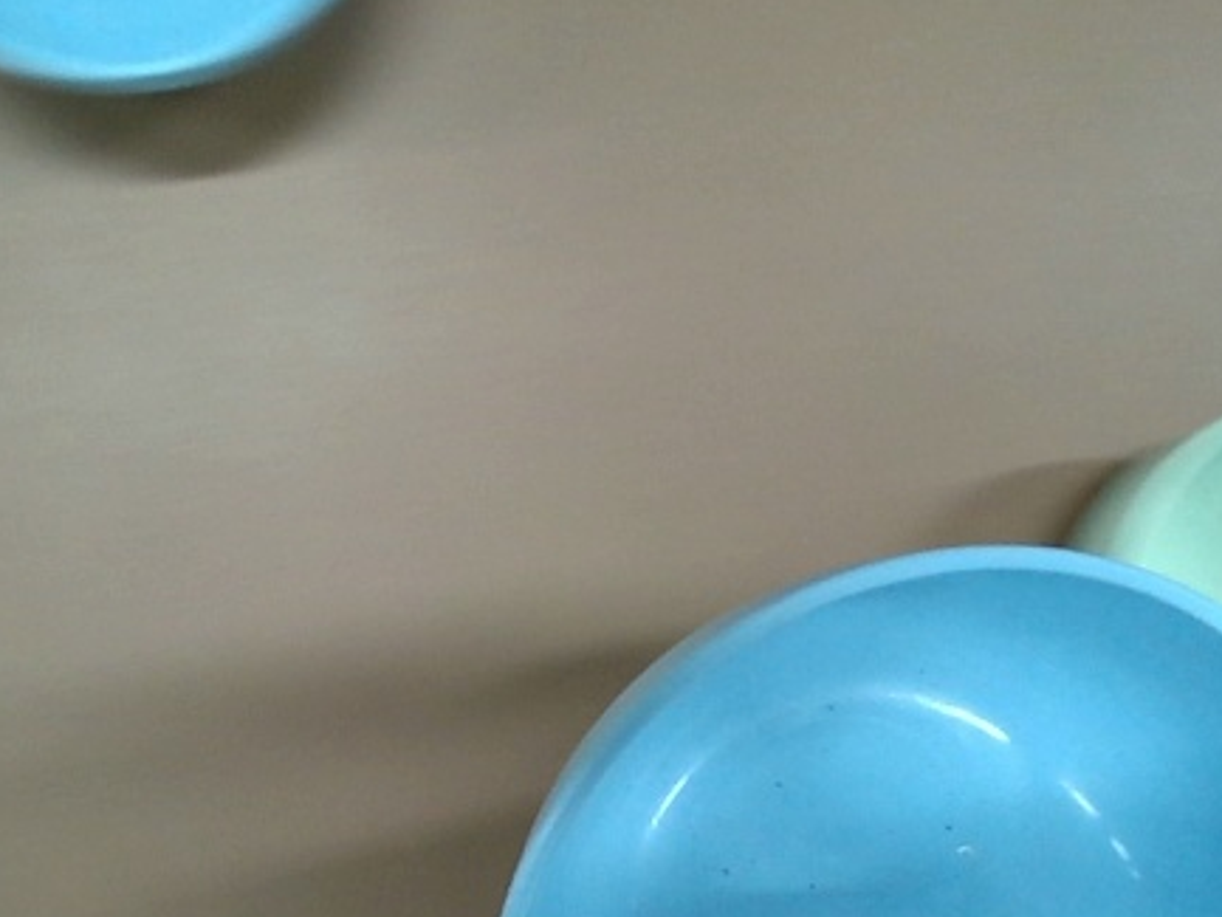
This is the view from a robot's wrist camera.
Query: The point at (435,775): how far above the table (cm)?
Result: 0.0
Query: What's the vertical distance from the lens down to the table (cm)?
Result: 31.3
